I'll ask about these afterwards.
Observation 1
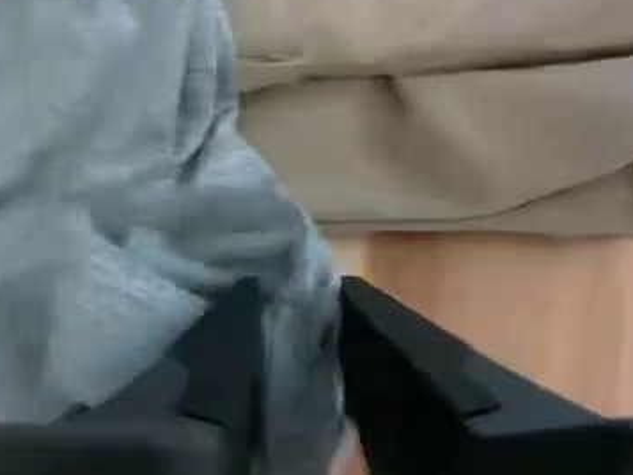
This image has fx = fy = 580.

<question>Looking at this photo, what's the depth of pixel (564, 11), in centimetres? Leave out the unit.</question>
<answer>21.5</answer>
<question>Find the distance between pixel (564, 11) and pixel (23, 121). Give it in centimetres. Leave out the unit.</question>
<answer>19.0</answer>
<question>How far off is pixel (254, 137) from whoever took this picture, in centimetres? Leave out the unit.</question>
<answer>20.7</answer>
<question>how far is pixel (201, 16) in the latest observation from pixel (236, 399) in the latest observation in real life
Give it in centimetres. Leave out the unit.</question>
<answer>12.7</answer>
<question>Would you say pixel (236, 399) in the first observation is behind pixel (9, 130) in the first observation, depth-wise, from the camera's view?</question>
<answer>No</answer>
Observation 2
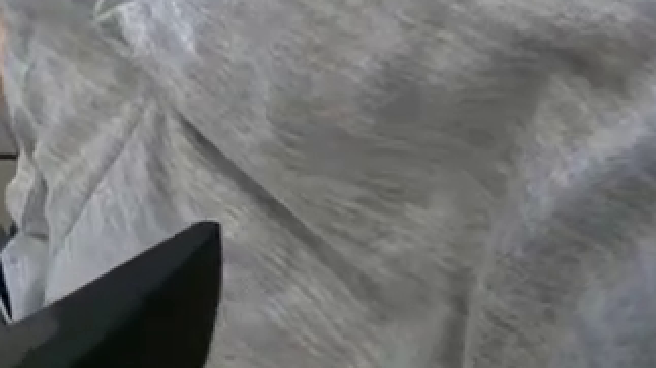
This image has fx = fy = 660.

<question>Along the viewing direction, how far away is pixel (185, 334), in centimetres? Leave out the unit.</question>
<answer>9.1</answer>
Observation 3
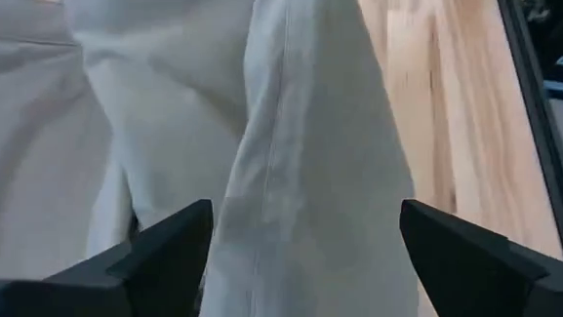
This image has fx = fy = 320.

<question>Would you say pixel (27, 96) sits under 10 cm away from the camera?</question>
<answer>No</answer>
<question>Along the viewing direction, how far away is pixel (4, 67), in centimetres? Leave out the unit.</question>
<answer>26.1</answer>
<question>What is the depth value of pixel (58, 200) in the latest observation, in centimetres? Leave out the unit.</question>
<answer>20.4</answer>
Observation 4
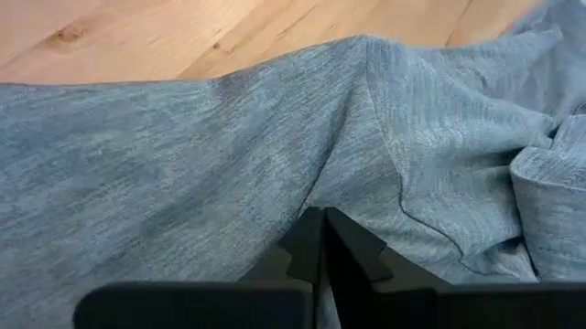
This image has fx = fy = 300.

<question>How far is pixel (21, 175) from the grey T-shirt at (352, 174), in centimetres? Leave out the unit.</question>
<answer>10.6</answer>
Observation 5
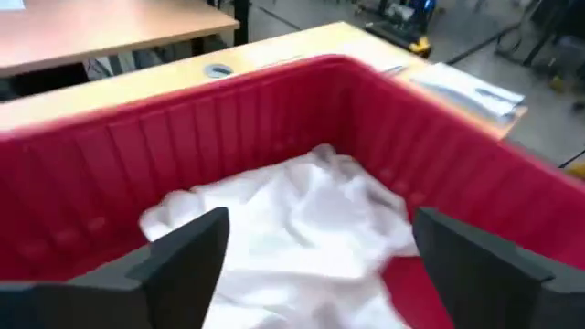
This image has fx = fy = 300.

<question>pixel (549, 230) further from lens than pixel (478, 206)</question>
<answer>No</answer>
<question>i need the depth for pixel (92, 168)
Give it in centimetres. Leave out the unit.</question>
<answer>31.4</answer>
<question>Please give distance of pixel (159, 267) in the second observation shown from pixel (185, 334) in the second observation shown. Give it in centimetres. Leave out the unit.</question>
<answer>1.0</answer>
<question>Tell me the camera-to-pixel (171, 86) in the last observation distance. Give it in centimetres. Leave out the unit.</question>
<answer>75.8</answer>
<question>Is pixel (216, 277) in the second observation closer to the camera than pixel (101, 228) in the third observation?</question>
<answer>Yes</answer>
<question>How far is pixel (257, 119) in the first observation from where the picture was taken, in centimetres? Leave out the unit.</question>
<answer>20.9</answer>
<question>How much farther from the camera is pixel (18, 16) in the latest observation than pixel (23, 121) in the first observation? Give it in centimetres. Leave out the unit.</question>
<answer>81.5</answer>
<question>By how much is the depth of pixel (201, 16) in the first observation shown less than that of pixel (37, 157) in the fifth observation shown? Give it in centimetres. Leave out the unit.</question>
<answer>11.5</answer>
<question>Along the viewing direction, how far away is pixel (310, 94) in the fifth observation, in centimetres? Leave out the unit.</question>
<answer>45.6</answer>
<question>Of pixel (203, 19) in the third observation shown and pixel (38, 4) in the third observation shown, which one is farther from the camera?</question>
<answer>pixel (38, 4) in the third observation shown</answer>
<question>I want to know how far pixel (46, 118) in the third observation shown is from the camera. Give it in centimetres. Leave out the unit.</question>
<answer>23.5</answer>
